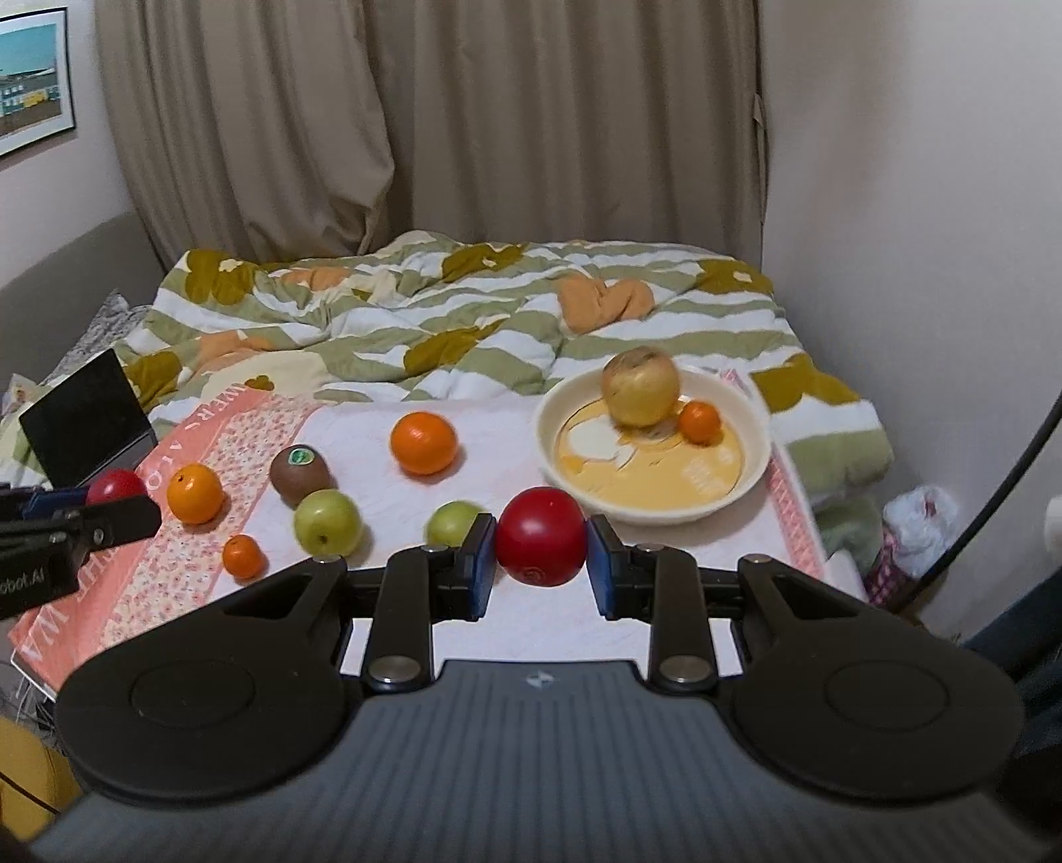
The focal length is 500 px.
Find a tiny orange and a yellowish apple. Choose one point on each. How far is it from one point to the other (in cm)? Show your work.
Tiny orange: at (699, 422), depth ~ 40.8 cm
Yellowish apple: at (641, 387), depth ~ 40.6 cm
Offset in the image plane ~ 5.9 cm
Depth offset = 40.8 - 40.6 = 0.2 cm
Straight-line distance = sqrt(offset in the image plane**2 + depth offset**2) = sqrt(5.9**2 + 0.2**2) = 5.9 cm
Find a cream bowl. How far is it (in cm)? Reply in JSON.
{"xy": [744, 478], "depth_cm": 36.5}
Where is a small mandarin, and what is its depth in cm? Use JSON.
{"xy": [243, 555], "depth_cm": 32.2}
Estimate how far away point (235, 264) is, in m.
1.113
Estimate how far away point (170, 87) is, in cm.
103.5
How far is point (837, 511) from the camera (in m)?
0.587
